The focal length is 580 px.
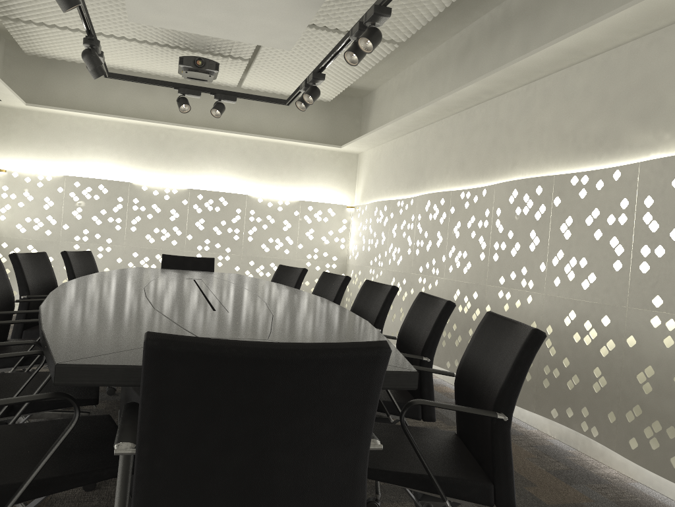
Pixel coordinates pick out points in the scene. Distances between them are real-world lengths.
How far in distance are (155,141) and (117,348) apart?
5.24 meters

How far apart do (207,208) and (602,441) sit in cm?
451

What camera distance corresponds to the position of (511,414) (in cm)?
143

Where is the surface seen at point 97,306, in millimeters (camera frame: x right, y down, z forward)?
(-787, 174, 1915)

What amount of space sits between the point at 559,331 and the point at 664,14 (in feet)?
5.05

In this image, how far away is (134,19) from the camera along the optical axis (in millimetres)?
3435

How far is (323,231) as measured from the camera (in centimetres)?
652

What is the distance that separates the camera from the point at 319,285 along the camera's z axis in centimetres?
380

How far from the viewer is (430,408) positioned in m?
2.13

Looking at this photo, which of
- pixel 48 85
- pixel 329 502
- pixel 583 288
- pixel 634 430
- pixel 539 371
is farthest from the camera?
pixel 48 85

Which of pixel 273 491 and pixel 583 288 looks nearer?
pixel 273 491

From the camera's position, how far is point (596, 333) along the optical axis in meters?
2.89

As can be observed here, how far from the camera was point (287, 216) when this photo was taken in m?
6.41

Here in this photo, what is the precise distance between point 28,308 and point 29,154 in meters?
3.43

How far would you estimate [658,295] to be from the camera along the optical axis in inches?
97.6

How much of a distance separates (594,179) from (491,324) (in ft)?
4.99

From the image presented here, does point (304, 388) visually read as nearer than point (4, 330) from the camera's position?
Yes

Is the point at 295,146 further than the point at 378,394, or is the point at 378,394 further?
the point at 295,146

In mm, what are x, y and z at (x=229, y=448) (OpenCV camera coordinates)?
(-179, 324, 972)

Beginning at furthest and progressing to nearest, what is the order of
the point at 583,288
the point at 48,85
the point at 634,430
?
the point at 48,85, the point at 583,288, the point at 634,430

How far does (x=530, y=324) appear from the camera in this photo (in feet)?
10.8

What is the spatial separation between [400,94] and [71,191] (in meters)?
3.37

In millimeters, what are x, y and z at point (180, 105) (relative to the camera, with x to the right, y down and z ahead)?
(-1225, -1148, 4555)
